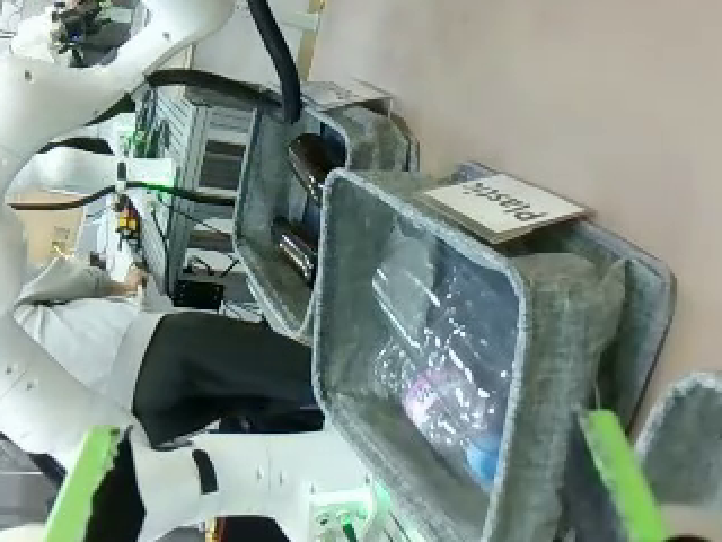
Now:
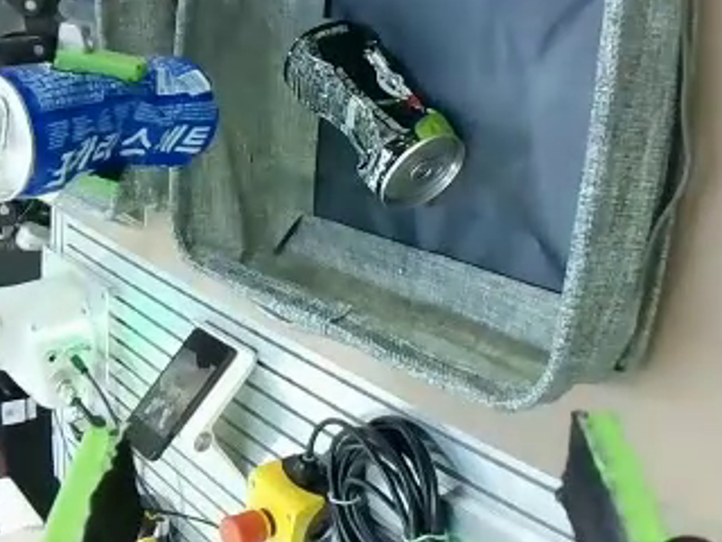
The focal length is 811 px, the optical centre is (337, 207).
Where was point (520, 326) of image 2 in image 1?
out of view
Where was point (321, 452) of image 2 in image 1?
out of view
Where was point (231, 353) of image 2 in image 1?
out of view
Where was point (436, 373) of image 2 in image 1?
out of view
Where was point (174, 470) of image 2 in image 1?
out of view
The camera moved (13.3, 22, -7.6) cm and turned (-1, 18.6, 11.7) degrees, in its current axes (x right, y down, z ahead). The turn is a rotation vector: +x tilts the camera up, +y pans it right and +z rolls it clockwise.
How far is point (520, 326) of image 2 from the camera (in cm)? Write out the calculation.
Match in image 1: out of view, so can't triangulate
Estimated depth ≈ 38.9 cm
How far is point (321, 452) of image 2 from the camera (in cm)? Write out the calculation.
Match in image 1: out of view, so can't triangulate
Estimated depth ≈ 75.1 cm
